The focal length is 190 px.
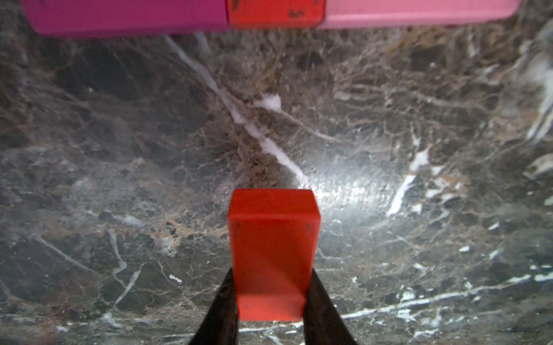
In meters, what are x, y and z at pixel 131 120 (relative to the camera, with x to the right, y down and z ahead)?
(-0.062, -0.020, 0.086)

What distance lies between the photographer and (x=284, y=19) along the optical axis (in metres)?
0.061

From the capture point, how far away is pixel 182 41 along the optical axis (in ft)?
0.244

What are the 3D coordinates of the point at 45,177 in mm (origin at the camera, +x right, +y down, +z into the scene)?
(-114, 5, 97)

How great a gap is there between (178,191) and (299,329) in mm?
148

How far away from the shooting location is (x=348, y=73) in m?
0.080

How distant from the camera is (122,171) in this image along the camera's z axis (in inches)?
3.80

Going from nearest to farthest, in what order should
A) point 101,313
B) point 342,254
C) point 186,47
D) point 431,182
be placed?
point 186,47 → point 431,182 → point 342,254 → point 101,313

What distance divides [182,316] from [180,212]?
0.315 feet

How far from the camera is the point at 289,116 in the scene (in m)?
0.087

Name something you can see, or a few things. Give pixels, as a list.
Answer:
- red block [273,239]

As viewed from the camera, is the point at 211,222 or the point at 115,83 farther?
the point at 211,222

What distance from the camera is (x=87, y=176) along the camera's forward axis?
9.7 cm

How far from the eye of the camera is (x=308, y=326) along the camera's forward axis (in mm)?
78

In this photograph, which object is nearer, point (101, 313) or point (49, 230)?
point (49, 230)

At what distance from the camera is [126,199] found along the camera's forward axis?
103 mm

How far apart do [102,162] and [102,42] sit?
50 millimetres

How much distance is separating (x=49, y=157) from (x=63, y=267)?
0.077 metres
